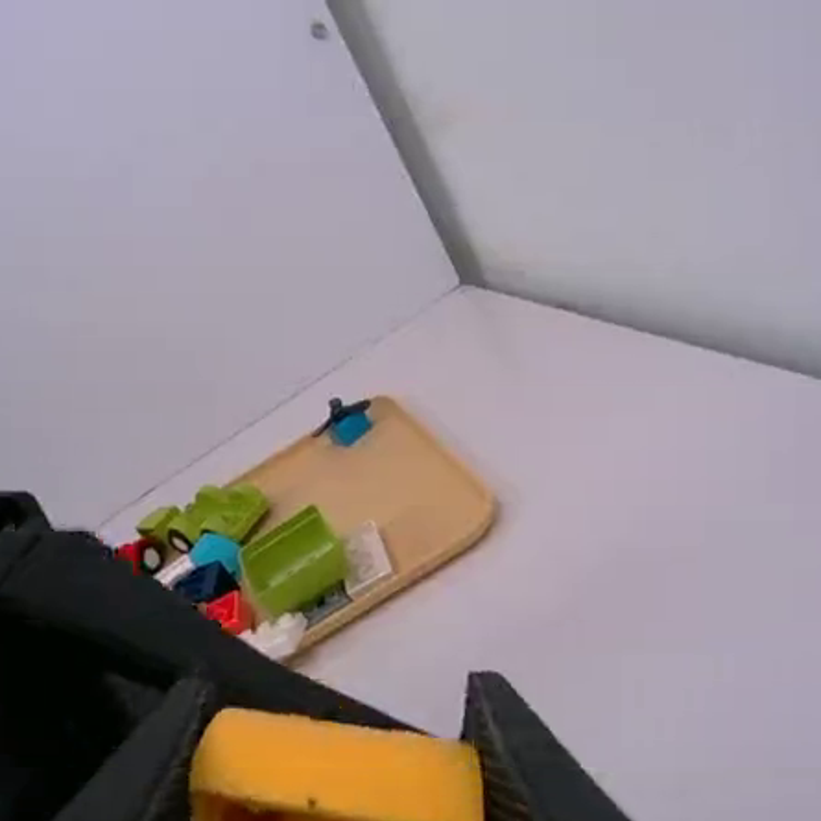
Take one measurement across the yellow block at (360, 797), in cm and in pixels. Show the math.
Actual span ~ 3.1 cm
Opposite edges: (192, 797), (480, 797)
Span in pixels = 480 - 192 = 288 px
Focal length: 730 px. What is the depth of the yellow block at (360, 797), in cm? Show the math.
Depth = focal length * actual span / span in pixels = 730 * 3.1 / 288 = 7.9 cm
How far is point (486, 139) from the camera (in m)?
0.658
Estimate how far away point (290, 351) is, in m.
0.810
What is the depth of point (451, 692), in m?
0.373
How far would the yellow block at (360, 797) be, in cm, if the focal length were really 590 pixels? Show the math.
Depth = focal length * actual span / span in pixels = 590 * 3.1 / 288 = 6.4 cm
